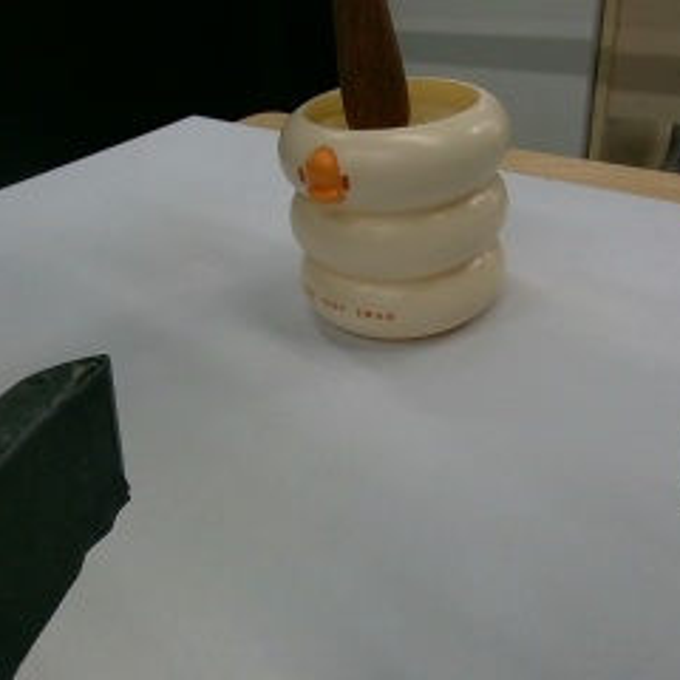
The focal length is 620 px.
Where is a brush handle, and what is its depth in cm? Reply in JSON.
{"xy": [372, 75], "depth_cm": 26.3}
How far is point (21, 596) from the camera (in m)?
0.065
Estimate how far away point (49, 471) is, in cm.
6.9
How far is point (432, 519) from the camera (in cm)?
21.1
